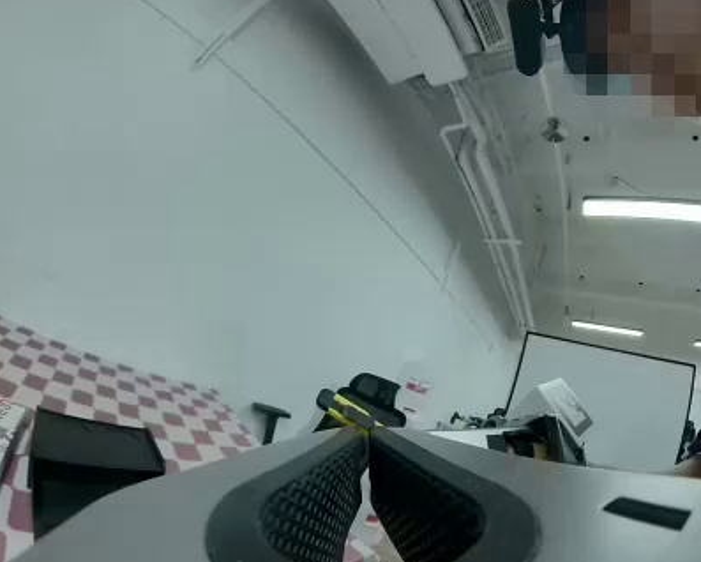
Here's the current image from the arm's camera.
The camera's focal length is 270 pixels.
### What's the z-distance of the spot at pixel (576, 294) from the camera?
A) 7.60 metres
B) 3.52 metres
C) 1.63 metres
B

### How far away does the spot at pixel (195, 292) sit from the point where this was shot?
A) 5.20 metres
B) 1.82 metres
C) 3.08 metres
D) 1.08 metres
D

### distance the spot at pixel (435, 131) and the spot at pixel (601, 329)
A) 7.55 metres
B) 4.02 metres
B

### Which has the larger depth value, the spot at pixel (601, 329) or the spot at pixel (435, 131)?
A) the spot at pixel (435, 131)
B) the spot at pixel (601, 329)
B

